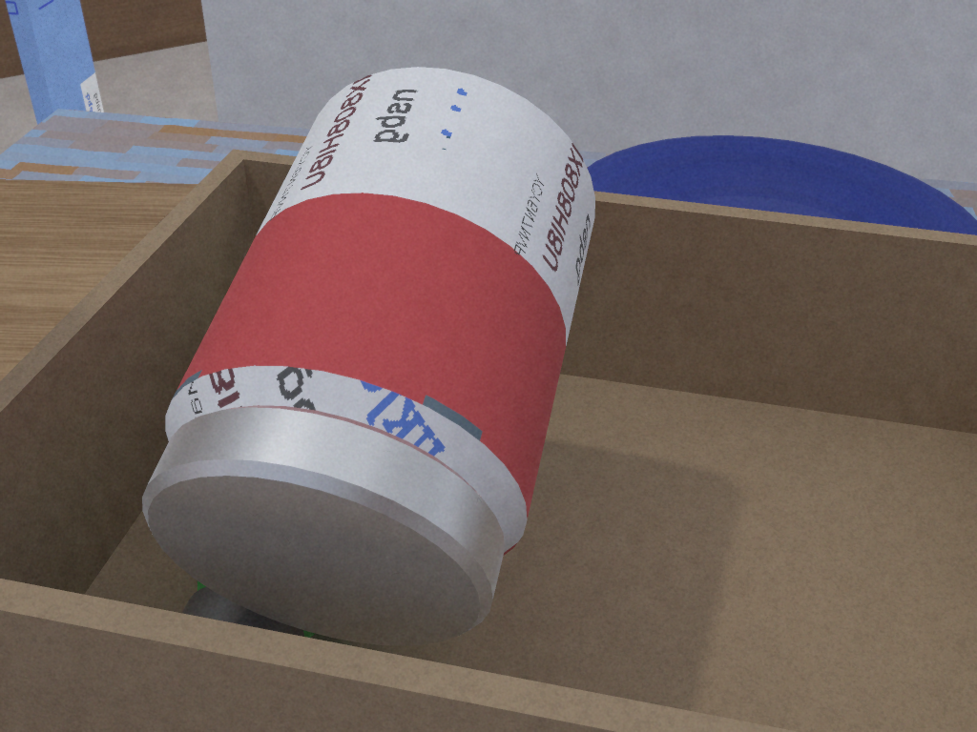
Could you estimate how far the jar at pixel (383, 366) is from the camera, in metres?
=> 0.176
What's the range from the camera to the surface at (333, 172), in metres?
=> 0.210
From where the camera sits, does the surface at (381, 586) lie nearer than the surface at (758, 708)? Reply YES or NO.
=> YES
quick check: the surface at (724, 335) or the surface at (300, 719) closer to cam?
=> surface at (300, 719)
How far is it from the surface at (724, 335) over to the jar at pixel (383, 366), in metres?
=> 0.196
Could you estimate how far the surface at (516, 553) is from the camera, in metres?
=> 0.297
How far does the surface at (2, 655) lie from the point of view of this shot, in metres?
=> 0.195
